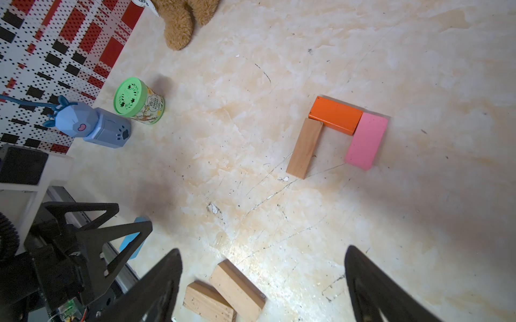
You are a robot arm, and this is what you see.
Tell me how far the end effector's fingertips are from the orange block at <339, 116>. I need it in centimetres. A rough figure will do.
20

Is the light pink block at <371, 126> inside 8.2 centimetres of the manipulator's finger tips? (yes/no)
No.

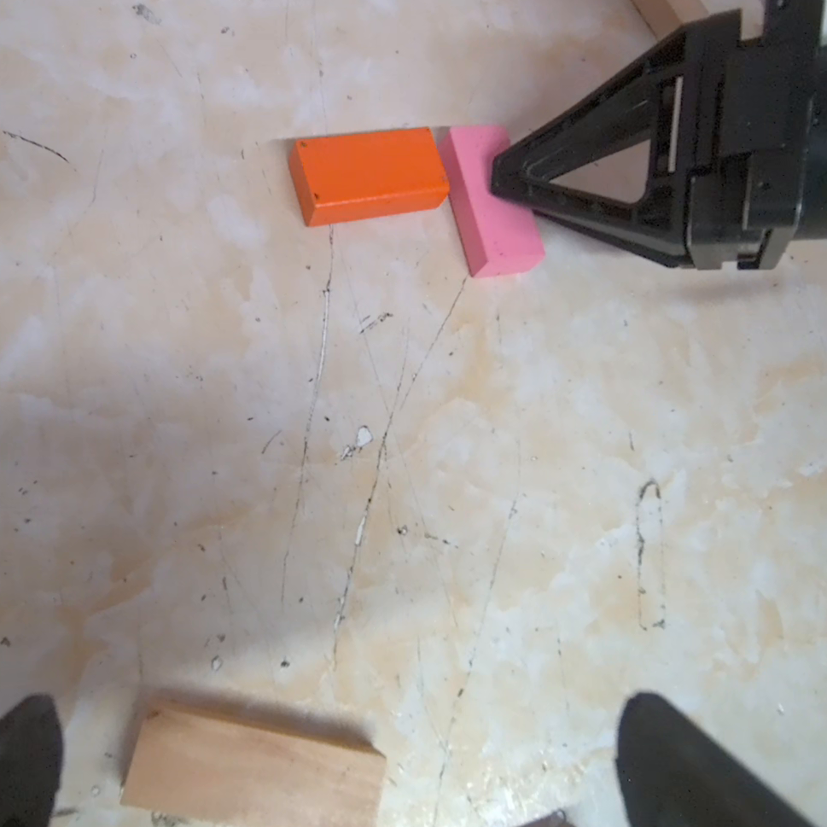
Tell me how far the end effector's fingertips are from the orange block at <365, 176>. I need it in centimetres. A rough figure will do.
19

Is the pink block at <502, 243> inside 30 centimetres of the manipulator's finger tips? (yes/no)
Yes.

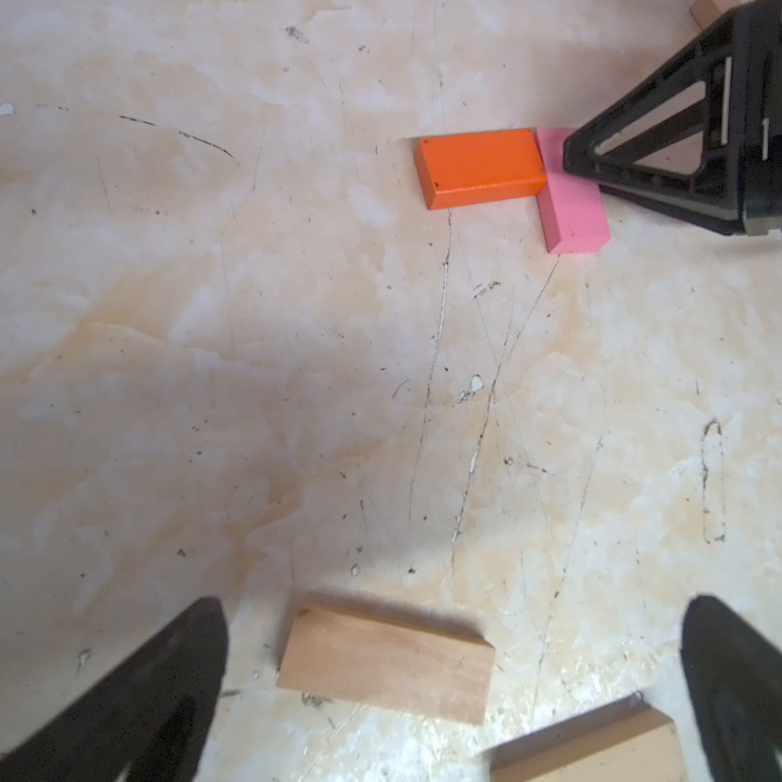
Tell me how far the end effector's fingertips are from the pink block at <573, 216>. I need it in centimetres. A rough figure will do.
19

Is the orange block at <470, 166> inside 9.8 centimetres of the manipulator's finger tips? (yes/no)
No.

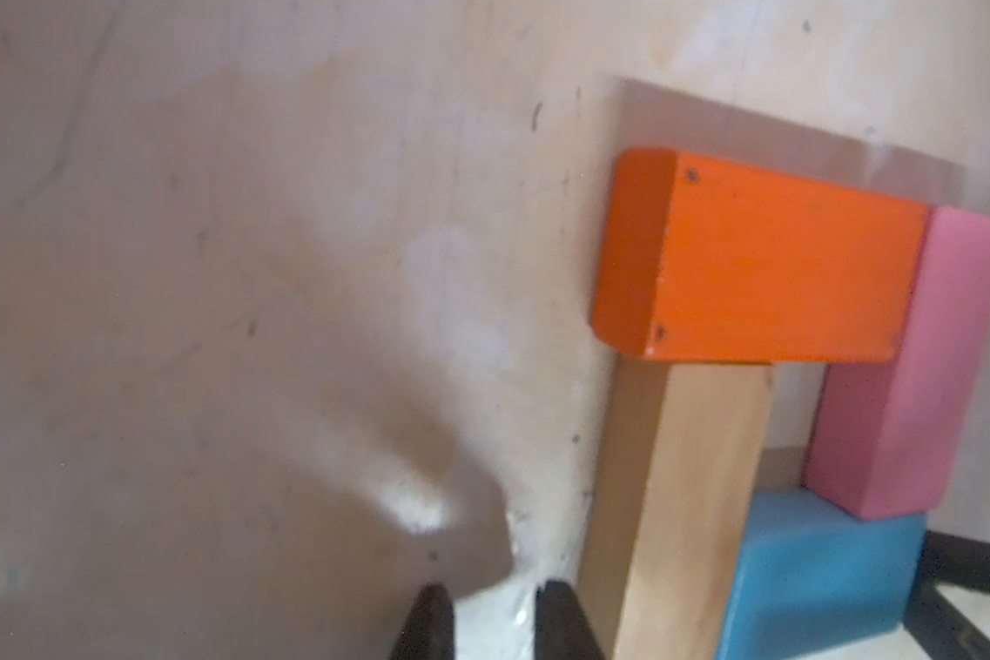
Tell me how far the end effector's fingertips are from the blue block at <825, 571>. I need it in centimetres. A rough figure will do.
7

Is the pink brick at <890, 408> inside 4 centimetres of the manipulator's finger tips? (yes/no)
No.

